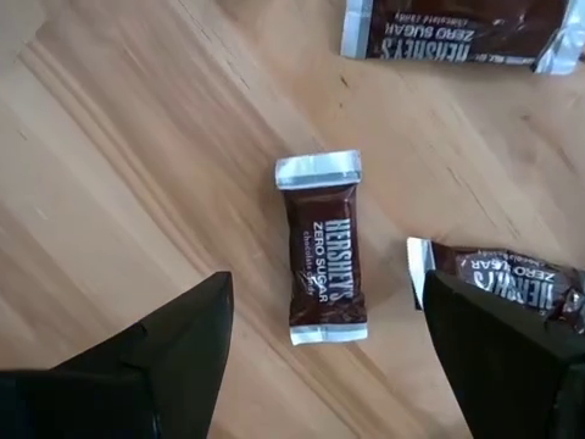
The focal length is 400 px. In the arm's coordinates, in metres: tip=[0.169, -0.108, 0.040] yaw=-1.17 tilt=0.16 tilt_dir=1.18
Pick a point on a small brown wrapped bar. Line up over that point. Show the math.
Small brown wrapped bar: at (324, 264)
Going straight down, the gripper lands at: (337, 238)
Gap right in the picture ≈ -0.004 m
Gap up in the picture ≈ -0.011 m
Picture right, in the arm's axes = (cos(yaw), sin(yaw)) = (cos(-1.17), sin(-1.17)) = (0.390, -0.921)
Picture up, in the arm's axes = (-sin(yaw), cos(yaw)) = (0.921, 0.390)
Move = gap right * picture right + gap up * picture up = -0.004 * (0.390, -0.921) + (-0.011) * (0.921, 0.390) = (-0.012, -0.001) m
Goal = tip + move = (0.169, -0.108) + (-0.012, -0.001) = (0.157, -0.109) m
Distance to move = sqrt((-0.012)^2 + (-0.001)^2) = 0.012 m
Lined up to begin with (within 0.02 m)? 0.012 < 0.02, so yes
